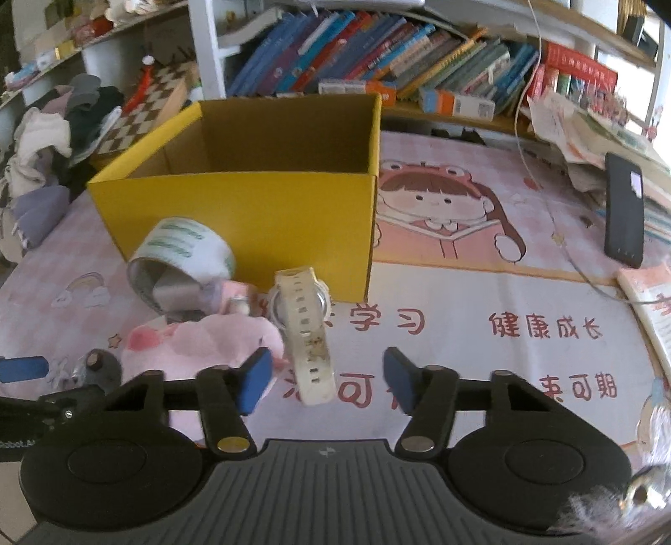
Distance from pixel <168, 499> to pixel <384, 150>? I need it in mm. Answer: 500 mm
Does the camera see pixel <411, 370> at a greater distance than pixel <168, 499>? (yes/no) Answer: yes
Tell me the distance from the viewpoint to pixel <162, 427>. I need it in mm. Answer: 57 mm
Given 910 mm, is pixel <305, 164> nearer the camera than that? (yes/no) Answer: yes
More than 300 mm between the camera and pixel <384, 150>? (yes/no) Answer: yes
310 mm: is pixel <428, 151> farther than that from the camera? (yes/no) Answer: yes
